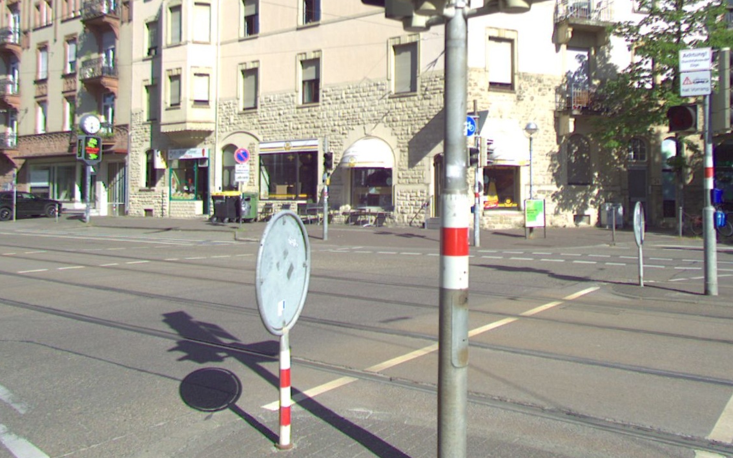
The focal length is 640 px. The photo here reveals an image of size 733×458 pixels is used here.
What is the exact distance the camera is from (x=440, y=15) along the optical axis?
295cm

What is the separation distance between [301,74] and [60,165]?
2021 centimetres

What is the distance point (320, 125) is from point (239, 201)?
4803 millimetres

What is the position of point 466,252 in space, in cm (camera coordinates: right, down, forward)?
(272, 62, 1763)

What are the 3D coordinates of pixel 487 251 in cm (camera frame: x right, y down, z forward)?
(335, 60, 1796)

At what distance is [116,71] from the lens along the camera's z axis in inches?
1437

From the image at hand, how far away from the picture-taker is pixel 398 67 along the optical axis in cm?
2530

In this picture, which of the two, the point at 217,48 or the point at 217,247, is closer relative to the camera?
the point at 217,247

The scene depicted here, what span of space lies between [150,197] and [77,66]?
1098cm

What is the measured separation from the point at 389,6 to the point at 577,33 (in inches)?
965

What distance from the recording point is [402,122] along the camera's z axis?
82.1 feet

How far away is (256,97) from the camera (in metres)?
30.0

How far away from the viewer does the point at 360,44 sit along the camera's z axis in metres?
26.2

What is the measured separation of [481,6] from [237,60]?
29.3 meters

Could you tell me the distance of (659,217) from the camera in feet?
86.5

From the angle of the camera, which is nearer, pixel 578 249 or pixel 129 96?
pixel 578 249

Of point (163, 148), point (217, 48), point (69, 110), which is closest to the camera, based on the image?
point (217, 48)

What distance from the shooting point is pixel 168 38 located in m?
31.9

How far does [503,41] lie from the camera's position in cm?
2412

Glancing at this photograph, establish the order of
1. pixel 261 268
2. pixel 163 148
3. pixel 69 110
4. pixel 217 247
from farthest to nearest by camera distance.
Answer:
1. pixel 69 110
2. pixel 163 148
3. pixel 217 247
4. pixel 261 268

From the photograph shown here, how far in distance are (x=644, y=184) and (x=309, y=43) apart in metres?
15.4

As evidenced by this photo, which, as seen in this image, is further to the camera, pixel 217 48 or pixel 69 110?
pixel 69 110

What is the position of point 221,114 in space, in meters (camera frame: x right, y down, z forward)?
(-7.08, -5.47, 31.22)
